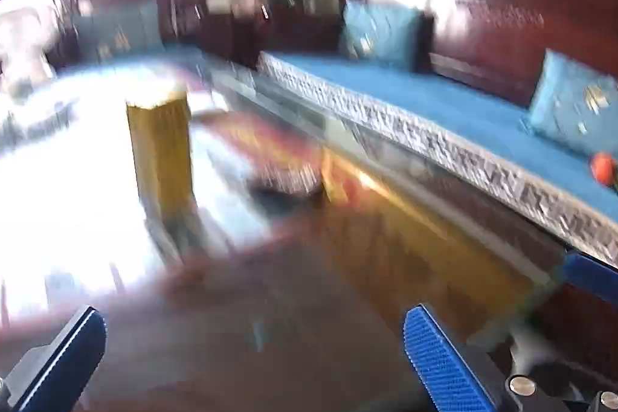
Query: Give me the width of the yellow box, please.
Result: 0.055 m
Query: Let me know the depth of the yellow box.
Result: 0.312 m
